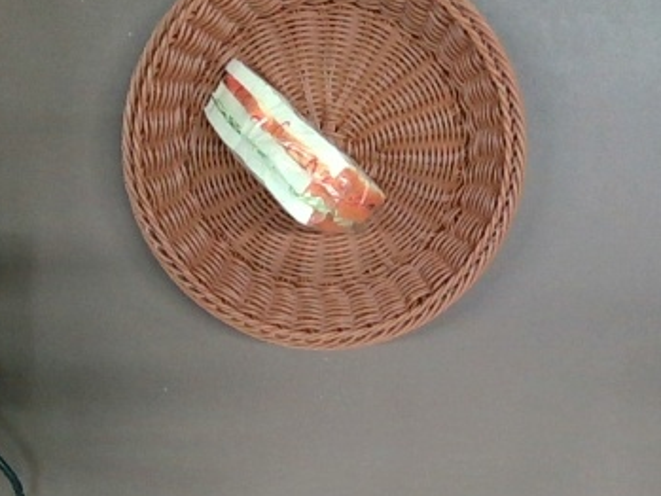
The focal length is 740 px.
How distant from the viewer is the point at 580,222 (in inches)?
23.64

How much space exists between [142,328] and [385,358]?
0.207 m

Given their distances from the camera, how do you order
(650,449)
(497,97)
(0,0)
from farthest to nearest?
1. (650,449)
2. (0,0)
3. (497,97)

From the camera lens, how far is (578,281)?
0.609 meters

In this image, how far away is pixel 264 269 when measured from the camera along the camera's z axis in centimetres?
59.5

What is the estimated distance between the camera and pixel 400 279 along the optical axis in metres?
0.587

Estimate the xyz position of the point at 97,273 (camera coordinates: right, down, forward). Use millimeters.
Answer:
(-193, 22, 613)

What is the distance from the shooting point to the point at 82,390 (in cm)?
63.0

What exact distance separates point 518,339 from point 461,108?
0.653 feet

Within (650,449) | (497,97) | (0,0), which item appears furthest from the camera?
(650,449)

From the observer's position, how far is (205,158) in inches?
23.01

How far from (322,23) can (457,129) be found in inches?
5.13

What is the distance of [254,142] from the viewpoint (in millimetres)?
508

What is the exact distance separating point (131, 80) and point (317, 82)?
5.75 inches

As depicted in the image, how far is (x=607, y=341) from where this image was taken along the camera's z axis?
617 millimetres

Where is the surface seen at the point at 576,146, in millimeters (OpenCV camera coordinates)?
(198, -81, 591)

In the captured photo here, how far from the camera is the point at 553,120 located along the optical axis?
58.8 cm

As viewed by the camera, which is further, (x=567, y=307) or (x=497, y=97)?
(x=567, y=307)

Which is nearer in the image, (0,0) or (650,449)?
(0,0)

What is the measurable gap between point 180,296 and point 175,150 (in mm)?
122

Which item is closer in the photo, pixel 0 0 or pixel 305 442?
pixel 0 0

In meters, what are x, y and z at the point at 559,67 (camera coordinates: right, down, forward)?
(0.180, -0.141, 0.581)

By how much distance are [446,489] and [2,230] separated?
438 millimetres
